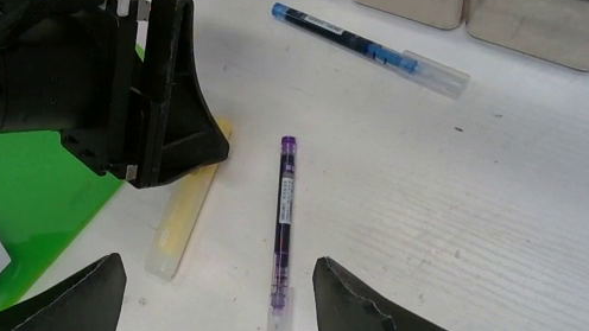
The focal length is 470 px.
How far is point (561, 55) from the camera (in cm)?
24.7
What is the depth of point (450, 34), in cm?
28.3
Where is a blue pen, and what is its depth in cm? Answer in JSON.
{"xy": [425, 72], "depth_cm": 28.3}
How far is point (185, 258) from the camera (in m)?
0.33
